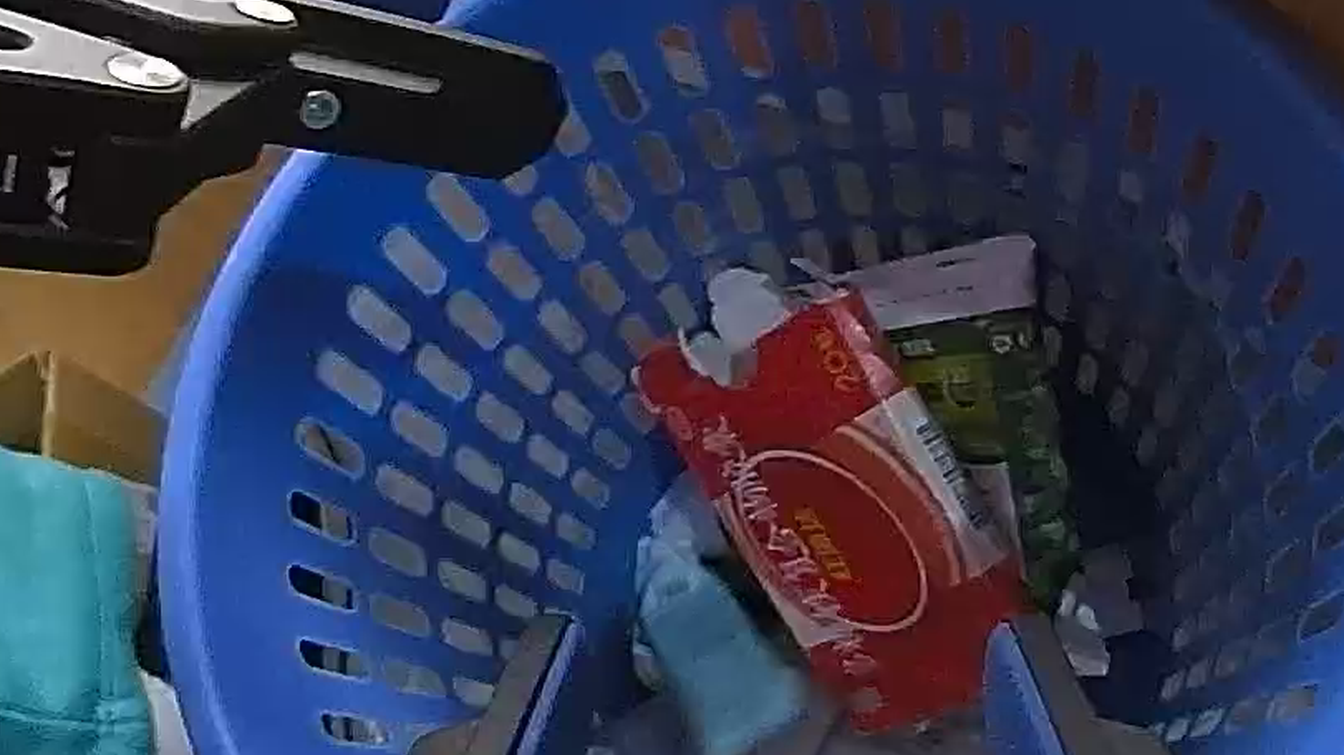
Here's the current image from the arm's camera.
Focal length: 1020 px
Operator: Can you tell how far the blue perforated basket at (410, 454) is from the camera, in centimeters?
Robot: Approximately 25.8 centimeters
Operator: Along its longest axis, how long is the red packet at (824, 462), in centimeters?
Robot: Approximately 13.2 centimeters
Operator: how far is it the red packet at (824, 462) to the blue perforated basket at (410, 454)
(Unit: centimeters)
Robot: Approximately 12.3 centimeters
